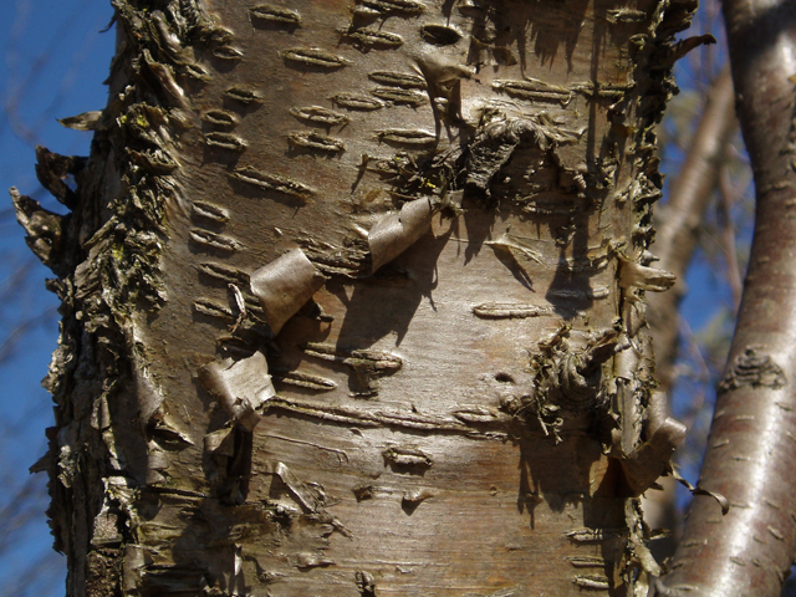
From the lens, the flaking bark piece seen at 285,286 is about 0.36 m away.
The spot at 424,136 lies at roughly 0.37 m from the camera.
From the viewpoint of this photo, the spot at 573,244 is 0.39 m away.
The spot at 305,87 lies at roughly 0.37 m from the camera.
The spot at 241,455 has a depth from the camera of 0.37 m.
